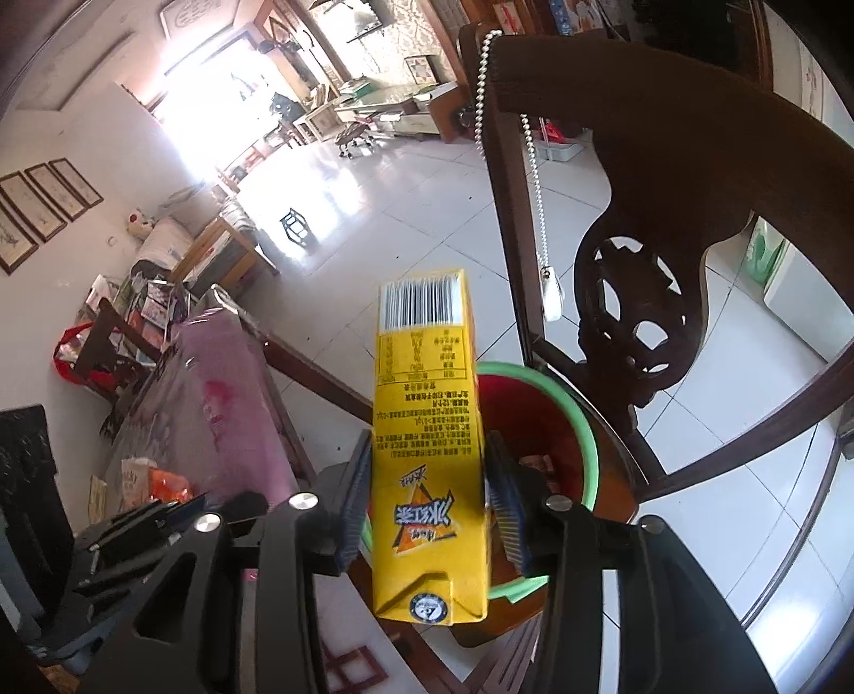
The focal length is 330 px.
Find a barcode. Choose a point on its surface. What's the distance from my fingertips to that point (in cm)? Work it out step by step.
Where the fingertips would meet: pixel (430, 450), depth ≈ 12.9 cm
Barcode: pixel (425, 299), depth ≈ 11.9 cm
Forward = object depth − fingertip depth = 11.9 − 12.9 = -1.0 cm
Right of the fingertips ≈ -0.2 cm
Down from the fingertips ≈ -5.9 cm
Total distance = √(forward² + right² + down²) = √((-1.0)² + (-0.2)² + (-5.9)²) = 6.0 cm
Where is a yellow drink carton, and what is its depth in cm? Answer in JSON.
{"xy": [428, 514], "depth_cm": 9.7}
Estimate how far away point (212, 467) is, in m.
0.337
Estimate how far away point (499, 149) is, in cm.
28.5
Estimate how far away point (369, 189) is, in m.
2.112
